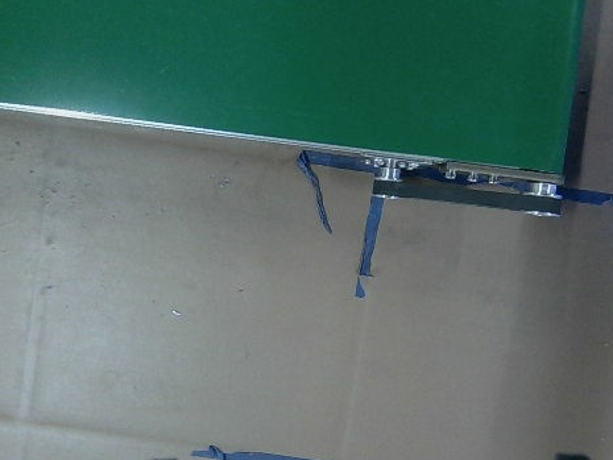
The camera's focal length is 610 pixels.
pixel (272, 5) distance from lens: 40.3 centimetres
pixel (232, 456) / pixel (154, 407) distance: 7.2 centimetres
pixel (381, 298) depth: 47.7 centimetres
